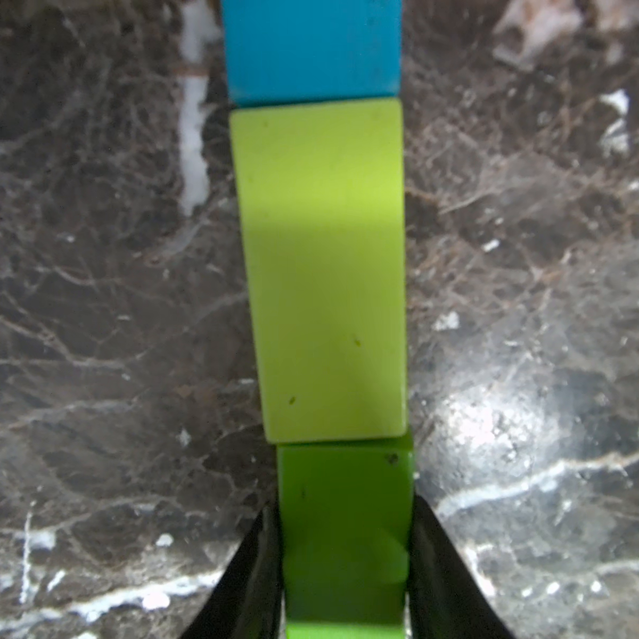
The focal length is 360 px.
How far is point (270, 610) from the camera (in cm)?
7.9
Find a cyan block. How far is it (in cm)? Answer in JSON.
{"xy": [311, 49], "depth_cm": 5.9}
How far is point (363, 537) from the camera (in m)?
0.079
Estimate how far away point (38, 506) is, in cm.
9.7
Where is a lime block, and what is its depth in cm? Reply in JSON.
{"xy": [323, 265], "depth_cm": 6.7}
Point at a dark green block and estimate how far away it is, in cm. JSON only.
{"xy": [344, 531], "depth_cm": 7.9}
